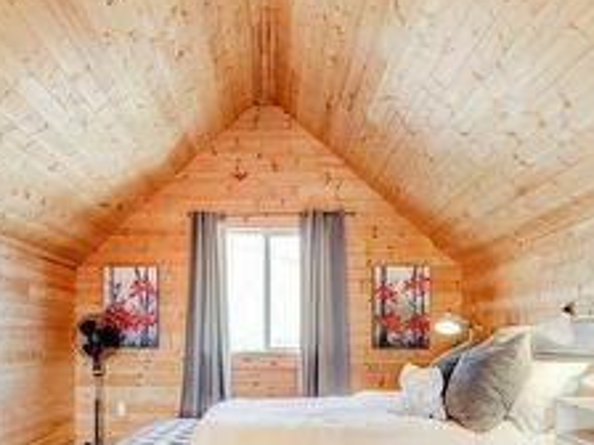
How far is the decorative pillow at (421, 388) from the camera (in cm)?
358.6
